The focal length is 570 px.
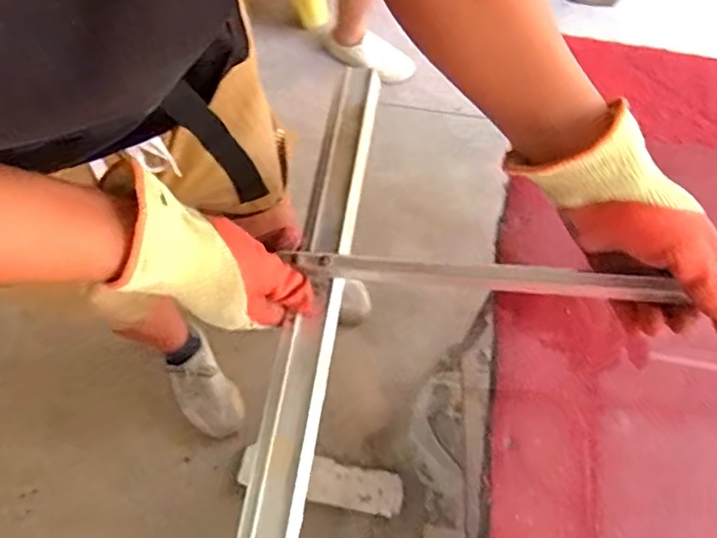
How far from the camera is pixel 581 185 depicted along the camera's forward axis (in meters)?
0.382

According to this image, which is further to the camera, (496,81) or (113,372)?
(113,372)

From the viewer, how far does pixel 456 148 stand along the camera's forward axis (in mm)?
1448

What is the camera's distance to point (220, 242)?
0.443 m

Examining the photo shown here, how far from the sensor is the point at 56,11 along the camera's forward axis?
0.946ft

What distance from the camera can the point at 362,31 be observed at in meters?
1.460

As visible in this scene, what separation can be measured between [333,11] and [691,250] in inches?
55.17

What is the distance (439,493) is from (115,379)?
746mm

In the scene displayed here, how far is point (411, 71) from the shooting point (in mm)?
1512

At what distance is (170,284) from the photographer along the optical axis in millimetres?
438

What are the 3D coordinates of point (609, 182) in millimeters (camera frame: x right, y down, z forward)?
(173, -59, 371)

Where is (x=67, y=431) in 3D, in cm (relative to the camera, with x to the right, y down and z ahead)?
(-60.8, 33.7, 132.2)

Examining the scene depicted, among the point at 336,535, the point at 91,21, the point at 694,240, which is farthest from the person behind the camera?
the point at 336,535

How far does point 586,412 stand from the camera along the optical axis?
90.14 inches

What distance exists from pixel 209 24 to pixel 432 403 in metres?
1.040

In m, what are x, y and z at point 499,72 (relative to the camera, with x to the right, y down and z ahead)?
(0.099, -0.138, 0.380)

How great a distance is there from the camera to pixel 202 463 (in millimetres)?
1292

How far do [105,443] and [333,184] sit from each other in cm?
101.7

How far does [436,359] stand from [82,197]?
98.7 centimetres

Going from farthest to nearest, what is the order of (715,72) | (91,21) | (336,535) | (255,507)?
(336,535) > (715,72) > (255,507) > (91,21)

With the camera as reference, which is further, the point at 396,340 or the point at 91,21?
the point at 396,340

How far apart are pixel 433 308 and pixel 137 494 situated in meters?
0.727

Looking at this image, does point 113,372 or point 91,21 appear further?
point 113,372
